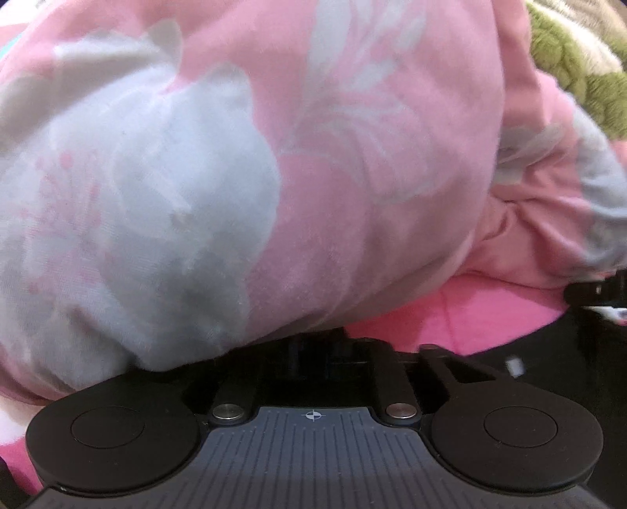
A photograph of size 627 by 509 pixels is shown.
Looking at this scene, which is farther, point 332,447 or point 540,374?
point 540,374

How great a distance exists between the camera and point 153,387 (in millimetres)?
64

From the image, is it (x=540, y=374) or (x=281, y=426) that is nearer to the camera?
(x=281, y=426)

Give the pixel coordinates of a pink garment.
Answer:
[353, 157]

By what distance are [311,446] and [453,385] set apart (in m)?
0.04

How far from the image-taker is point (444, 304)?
181 mm

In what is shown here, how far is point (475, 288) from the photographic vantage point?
19.1 centimetres

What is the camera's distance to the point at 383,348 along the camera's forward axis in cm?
9.3

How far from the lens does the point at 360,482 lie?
0.04m

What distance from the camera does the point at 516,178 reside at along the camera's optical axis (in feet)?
0.52

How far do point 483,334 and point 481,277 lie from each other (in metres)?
0.06

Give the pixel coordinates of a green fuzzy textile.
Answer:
[568, 59]

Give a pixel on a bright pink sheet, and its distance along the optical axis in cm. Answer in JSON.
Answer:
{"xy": [451, 317], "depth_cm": 17.1}

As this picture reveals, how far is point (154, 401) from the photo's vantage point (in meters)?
0.06

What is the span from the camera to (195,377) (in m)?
0.07

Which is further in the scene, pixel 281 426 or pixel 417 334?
pixel 417 334

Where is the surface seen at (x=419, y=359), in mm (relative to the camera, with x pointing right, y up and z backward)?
(33, -32, -86)

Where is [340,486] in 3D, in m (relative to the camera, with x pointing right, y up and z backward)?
(0.004, -0.039, -0.039)

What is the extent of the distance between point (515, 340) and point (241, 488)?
0.17 meters
